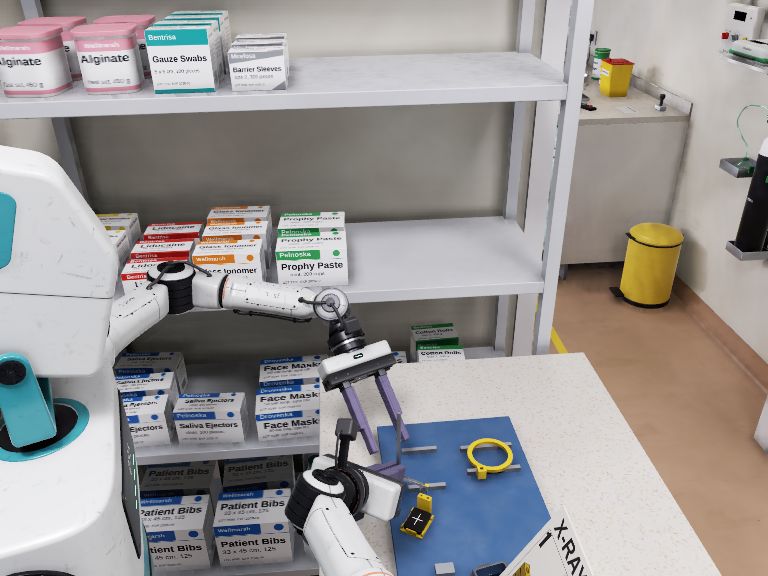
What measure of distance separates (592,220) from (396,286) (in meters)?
2.28

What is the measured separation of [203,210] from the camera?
67.42 inches

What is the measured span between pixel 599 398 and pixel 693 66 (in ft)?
8.01

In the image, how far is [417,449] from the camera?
118.9 cm

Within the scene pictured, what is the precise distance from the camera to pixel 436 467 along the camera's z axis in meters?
1.16

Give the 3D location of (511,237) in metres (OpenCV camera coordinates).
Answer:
(0.318, -0.126, 1.633)

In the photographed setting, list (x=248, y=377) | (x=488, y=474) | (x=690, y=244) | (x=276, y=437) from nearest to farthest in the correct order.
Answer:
(x=488, y=474)
(x=276, y=437)
(x=248, y=377)
(x=690, y=244)

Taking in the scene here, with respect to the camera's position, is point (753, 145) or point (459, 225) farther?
point (753, 145)

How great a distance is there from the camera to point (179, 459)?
5.197 ft

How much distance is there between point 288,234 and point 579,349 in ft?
6.36

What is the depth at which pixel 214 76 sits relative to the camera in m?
1.20

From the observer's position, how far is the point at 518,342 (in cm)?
198.7

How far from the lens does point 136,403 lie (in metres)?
1.59

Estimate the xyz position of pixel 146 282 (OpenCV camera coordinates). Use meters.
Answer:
(-0.421, -0.010, 1.160)

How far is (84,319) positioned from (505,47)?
1.26 meters

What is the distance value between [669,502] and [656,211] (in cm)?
261.3

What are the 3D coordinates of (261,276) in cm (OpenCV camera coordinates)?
(-26.1, -2.5, 139.6)

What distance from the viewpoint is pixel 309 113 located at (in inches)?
63.58

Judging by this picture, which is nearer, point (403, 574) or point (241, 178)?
point (403, 574)

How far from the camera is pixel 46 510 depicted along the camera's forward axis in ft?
1.98

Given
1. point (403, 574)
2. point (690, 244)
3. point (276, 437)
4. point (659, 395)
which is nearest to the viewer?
point (403, 574)

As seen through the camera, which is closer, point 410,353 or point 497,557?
point 497,557

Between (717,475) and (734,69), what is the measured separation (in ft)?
5.64
